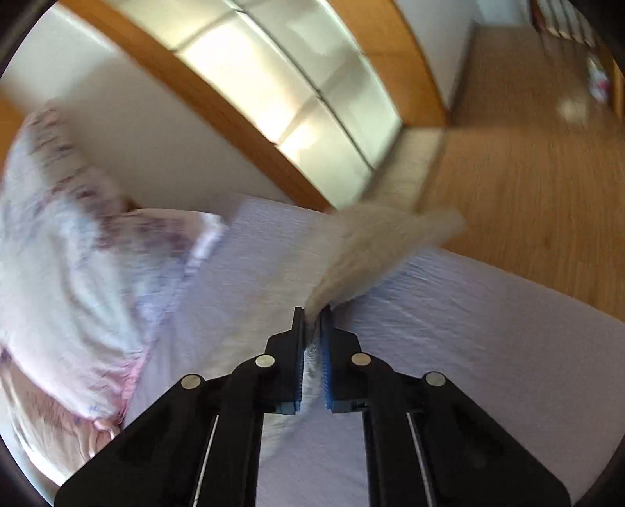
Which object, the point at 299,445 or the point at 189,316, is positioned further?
the point at 189,316

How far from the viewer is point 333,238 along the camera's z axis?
0.172 meters

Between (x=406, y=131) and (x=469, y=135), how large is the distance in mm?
323

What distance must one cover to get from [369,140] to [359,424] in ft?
2.972

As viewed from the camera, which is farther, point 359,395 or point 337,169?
point 337,169

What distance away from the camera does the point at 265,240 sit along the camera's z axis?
225 mm

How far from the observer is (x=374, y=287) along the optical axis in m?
0.134

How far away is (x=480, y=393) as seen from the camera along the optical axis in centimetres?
7.4

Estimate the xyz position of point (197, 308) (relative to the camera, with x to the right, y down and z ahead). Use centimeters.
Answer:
(-13.0, 6.2, 24.7)

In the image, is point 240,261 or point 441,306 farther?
point 240,261

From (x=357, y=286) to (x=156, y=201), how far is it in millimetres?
360

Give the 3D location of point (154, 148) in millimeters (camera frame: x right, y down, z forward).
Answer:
(-253, -170, 298)

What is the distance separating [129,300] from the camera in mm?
240

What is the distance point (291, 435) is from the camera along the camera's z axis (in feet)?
0.375

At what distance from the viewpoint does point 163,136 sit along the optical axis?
30.1 cm

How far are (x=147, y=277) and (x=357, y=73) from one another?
3.108 ft

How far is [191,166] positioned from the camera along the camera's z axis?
0.349 meters

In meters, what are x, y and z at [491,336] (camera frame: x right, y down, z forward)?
(0.082, 0.038, 0.083)

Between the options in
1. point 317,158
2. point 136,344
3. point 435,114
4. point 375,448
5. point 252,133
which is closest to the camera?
point 375,448

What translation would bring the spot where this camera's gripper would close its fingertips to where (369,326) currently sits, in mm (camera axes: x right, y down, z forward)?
(30, 3, -4)

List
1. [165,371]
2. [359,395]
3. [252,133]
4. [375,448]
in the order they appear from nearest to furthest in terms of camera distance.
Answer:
[375,448] → [359,395] → [165,371] → [252,133]

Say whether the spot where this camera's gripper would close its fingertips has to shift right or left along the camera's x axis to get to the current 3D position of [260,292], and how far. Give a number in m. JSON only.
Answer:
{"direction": "left", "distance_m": 0.044}

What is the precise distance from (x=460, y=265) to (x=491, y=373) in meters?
0.059

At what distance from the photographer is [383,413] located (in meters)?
0.054

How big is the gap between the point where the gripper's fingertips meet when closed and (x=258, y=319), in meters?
0.070

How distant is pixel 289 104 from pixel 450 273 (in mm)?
595

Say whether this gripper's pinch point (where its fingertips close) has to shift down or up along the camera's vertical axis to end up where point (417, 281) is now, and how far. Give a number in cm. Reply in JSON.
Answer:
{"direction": "up", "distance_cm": 2.2}
